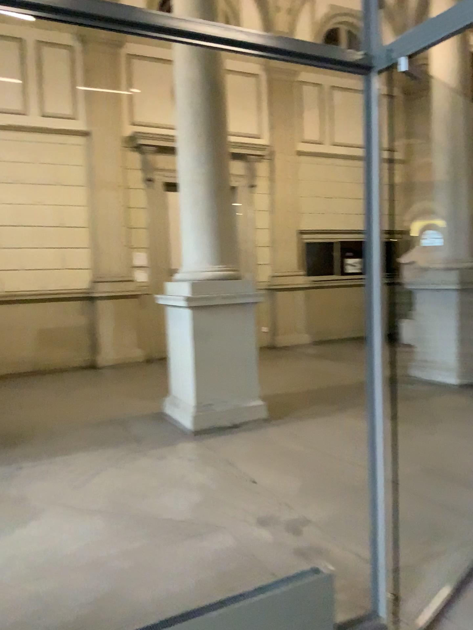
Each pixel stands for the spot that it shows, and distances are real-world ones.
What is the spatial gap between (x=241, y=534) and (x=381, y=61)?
8.33 ft

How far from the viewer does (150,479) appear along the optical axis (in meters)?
3.90

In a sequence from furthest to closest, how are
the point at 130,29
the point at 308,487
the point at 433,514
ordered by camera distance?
1. the point at 308,487
2. the point at 433,514
3. the point at 130,29

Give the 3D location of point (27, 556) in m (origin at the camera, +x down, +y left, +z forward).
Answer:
(1.34, 1.16, 2.89)

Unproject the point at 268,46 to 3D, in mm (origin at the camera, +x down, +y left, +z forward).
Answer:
(-952, -111, 1871)

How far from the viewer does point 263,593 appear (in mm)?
1815

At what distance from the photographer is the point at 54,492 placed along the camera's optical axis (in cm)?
371

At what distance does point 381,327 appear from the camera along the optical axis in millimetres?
2109

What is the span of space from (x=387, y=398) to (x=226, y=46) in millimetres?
1468

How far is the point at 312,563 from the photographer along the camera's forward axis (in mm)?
2713

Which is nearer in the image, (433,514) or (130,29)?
(130,29)

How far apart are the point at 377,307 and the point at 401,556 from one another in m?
1.47

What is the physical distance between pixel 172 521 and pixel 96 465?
1.23 metres

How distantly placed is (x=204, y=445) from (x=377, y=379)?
2764mm

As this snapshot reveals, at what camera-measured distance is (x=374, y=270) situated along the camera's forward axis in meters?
2.03

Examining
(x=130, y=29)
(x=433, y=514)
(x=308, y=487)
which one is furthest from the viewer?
(x=308, y=487)

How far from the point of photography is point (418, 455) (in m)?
4.17

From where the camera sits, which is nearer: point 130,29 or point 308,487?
point 130,29

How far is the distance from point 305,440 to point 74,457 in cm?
198

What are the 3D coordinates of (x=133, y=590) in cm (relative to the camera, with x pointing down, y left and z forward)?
(134, 50, 253)

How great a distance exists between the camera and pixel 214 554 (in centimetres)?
284

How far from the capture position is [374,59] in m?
2.03
